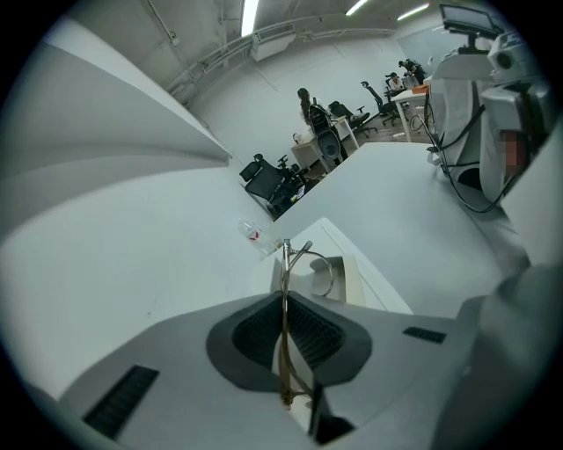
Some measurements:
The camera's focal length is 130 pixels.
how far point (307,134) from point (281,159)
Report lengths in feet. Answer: approx. 2.6 ft
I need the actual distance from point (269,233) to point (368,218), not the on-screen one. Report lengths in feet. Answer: approx. 1.8 ft
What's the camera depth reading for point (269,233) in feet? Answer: approx. 2.6 ft
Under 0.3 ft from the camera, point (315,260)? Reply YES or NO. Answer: NO
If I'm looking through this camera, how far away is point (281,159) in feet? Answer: approx. 8.8 ft
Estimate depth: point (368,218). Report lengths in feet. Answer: approx. 1.3 ft
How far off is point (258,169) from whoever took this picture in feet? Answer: approx. 6.4 ft
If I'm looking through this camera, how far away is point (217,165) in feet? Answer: approx. 4.3 ft
